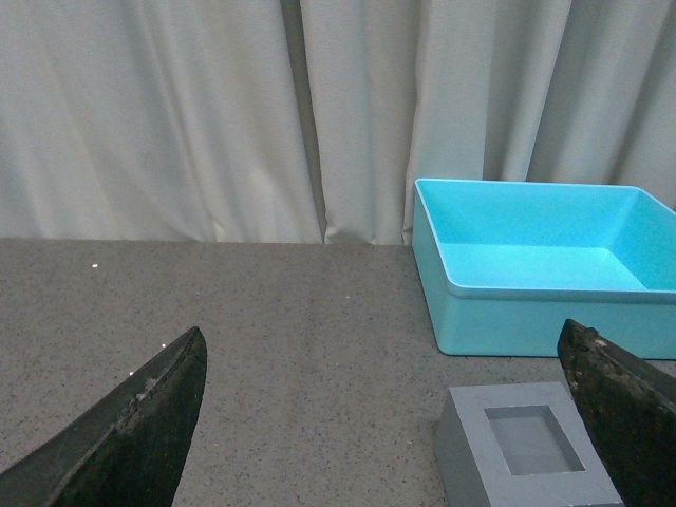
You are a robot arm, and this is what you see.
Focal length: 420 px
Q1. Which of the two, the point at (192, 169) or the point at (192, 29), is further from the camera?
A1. The point at (192, 169).

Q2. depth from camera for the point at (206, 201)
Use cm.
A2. 60.0 centimeters.

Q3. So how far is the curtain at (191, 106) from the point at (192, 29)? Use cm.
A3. 8.7 centimeters.

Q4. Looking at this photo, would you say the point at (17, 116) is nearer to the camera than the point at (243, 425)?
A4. No.

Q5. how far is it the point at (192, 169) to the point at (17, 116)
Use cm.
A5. 21.9 centimeters.

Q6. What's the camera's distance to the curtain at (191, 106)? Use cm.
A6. 52.6 centimeters.

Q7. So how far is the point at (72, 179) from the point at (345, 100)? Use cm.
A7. 39.5 centimeters.

